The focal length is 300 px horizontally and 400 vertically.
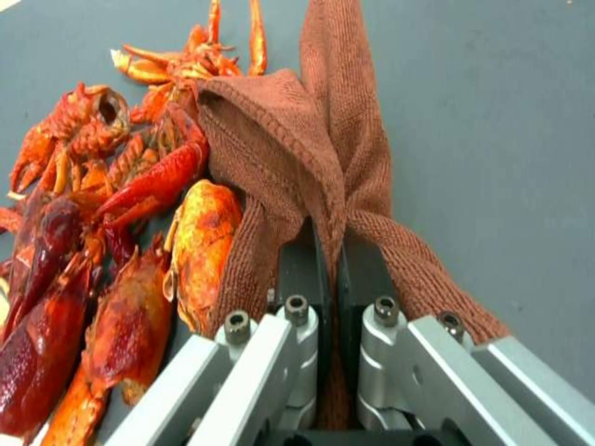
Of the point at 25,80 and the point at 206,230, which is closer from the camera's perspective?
the point at 206,230

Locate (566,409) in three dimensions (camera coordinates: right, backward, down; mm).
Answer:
(55, -63, 29)

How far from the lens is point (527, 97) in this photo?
0.620 ft

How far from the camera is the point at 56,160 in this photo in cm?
17.8

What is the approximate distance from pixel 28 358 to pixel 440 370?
0.522ft

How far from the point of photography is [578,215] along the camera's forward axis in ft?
0.485

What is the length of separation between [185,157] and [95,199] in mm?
50

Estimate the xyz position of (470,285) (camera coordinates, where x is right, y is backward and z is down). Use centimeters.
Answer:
(7.9, -13.9, 2.1)

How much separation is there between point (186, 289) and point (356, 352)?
0.078m

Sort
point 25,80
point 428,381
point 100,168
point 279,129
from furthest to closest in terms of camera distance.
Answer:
point 25,80 → point 100,168 → point 279,129 → point 428,381

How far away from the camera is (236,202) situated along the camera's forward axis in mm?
151

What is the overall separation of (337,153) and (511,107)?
0.126m

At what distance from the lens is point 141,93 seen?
9.11 inches

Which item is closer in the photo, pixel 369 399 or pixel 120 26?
pixel 369 399

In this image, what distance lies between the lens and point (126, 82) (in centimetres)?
24.3

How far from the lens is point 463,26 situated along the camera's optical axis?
232 millimetres

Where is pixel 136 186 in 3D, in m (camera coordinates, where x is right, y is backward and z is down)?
(-0.085, -0.157, -0.015)

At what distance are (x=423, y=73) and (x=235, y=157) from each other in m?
0.145

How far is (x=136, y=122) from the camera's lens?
0.198 metres

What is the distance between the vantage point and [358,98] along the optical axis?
14.2 centimetres

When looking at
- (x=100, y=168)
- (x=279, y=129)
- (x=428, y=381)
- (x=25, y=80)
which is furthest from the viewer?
(x=25, y=80)

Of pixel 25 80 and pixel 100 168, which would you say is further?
pixel 25 80

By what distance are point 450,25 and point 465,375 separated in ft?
0.771
